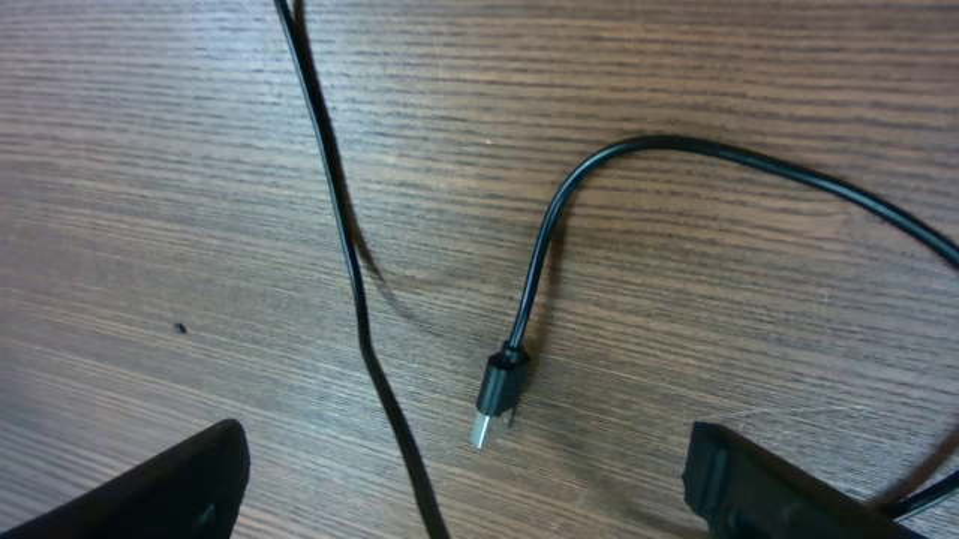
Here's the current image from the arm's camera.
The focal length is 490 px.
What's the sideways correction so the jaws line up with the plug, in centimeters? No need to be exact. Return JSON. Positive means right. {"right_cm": 1}
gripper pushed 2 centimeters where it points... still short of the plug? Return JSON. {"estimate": true}
